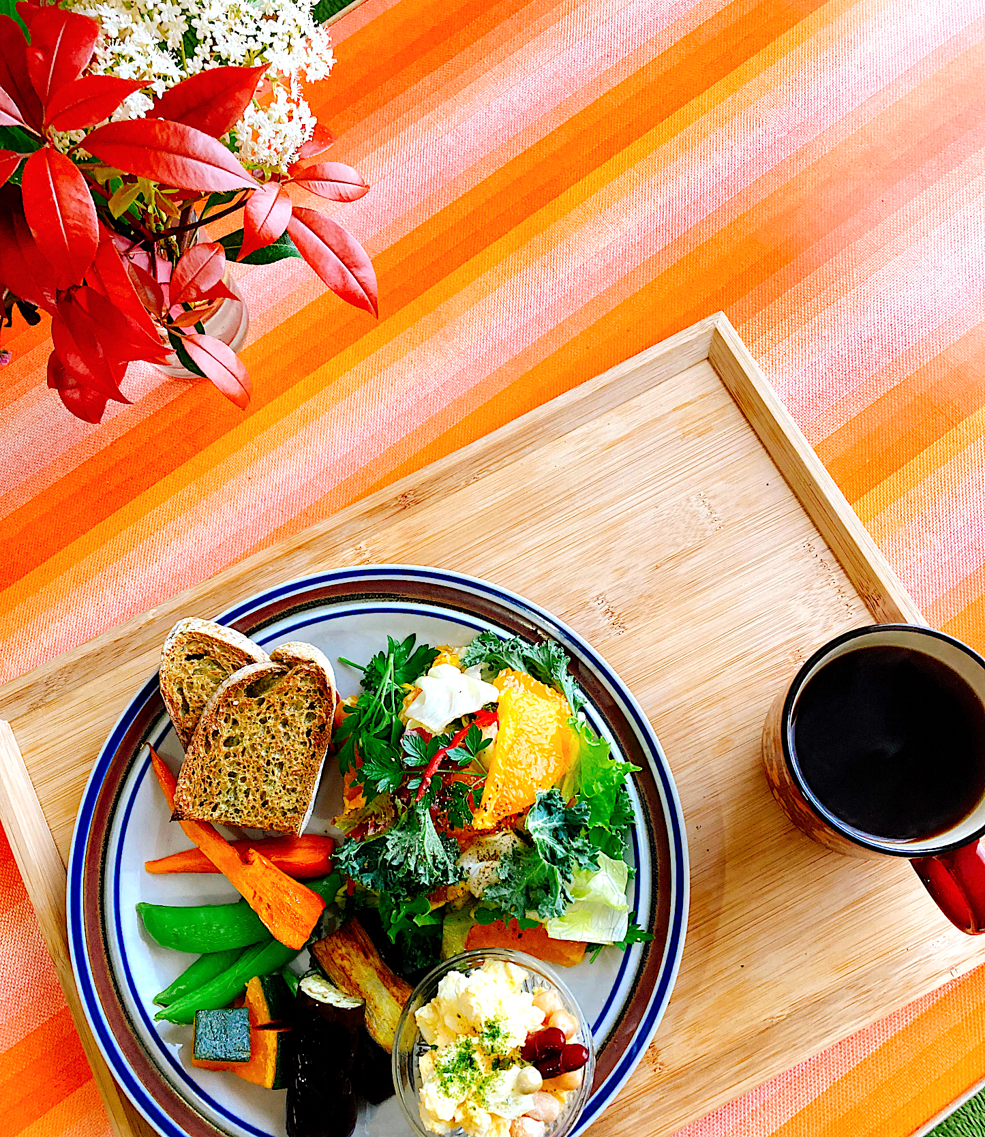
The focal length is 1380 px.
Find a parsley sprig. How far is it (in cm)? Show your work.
Location: (380, 716)
Edges: (364, 796), (408, 636)
Span in pixels = √((408 - 364)² + (796 - 636)²) = 166 px
True span ≈ 6.9 cm
Distance = focal length × true span / span in pixels = 1380 × 6.9 / 166 = 57.4 cm
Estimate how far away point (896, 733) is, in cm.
54.9
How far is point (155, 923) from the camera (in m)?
0.569
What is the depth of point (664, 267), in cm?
69.3
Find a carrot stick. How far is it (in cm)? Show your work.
Location: (250, 873)
Edges: (148, 748), (309, 934)
Span in pixels = √((309 - 148)² + (934 - 748)²) = 246 px
True span ≈ 10.2 cm
Distance = focal length × true span / span in pixels = 1380 × 10.2 / 246 = 57.2 cm
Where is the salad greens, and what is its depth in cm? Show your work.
Location: (450, 793)
Edges: (348, 711), (648, 938)
Span in pixels = √((648 - 348)² + (938 - 711)²) = 376 px
True span ≈ 15.1 cm
Distance = focal length × true span / span in pixels = 1380 × 15.1 / 376 = 55.4 cm
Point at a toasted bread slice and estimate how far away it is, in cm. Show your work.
Location: (260, 744)
Edges: (217, 821), (315, 648)
Span in pixels = √((315 - 217)² + (821 - 648)²) = 199 px
True span ≈ 8.3 cm
Distance = focal length × true span / span in pixels = 1380 × 8.3 / 199 = 57.6 cm
